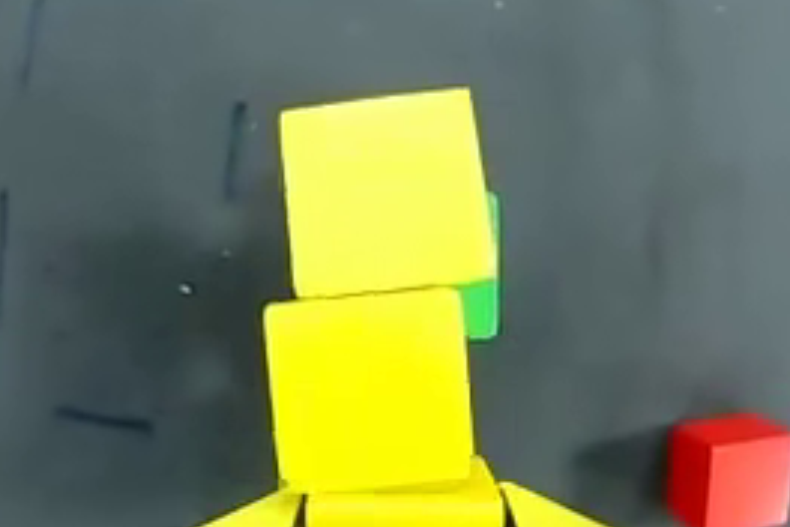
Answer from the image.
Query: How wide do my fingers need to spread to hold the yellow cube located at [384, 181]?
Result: Approximately 3.1 centimetres.
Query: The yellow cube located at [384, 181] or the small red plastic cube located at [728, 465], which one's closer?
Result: Closer: the yellow cube
